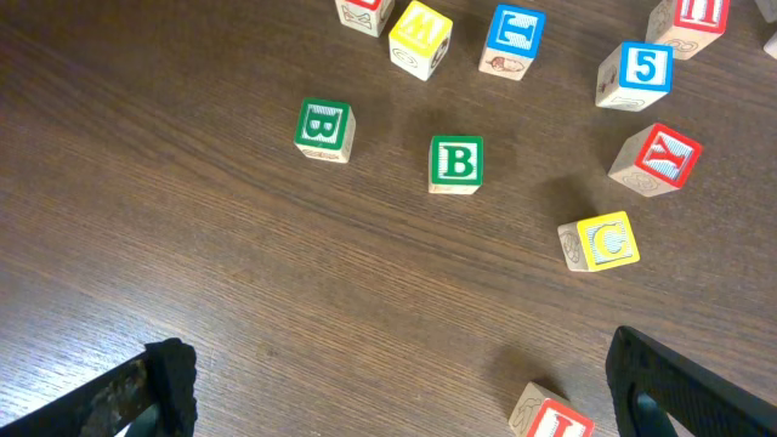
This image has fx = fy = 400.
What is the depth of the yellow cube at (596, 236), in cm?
22.3
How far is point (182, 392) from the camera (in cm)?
8.9
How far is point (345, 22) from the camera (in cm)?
27.6
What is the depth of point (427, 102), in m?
0.27
